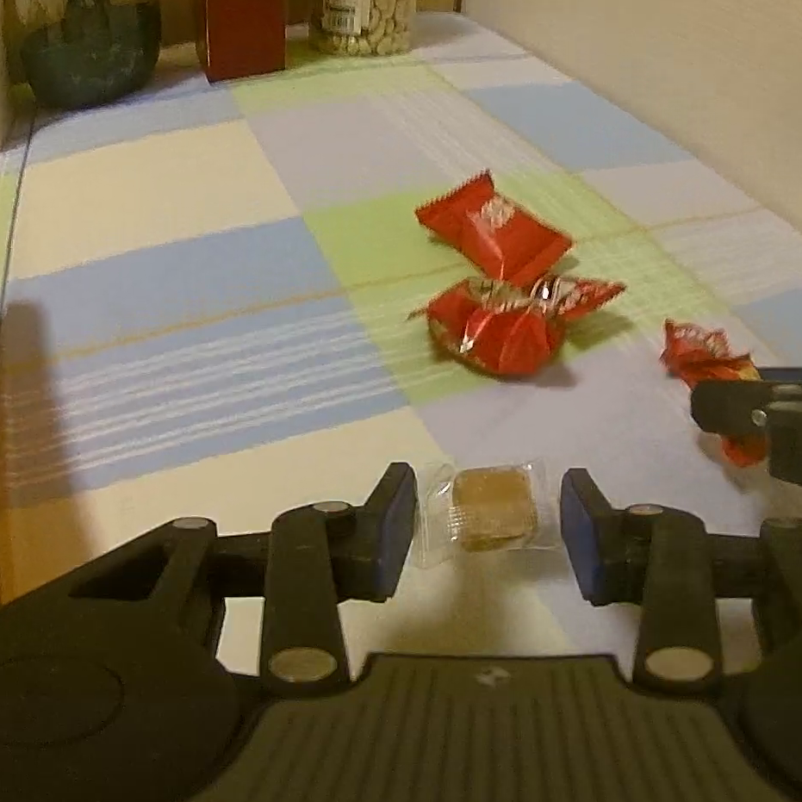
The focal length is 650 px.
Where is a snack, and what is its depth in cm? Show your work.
Location: (510, 244)
Edge pixels: (468, 259), (514, 203)
Size in the image = sqrt((514 - 468)^2 + (259 - 203)^2) = 72 px
Actual size ≈ 3.5 cm
Depth = focal length * actual size / size in the image = 650 * 3.5 / 72 = 31.6 cm
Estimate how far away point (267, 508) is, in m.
0.204
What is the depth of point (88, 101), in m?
0.415
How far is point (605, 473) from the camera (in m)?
0.232
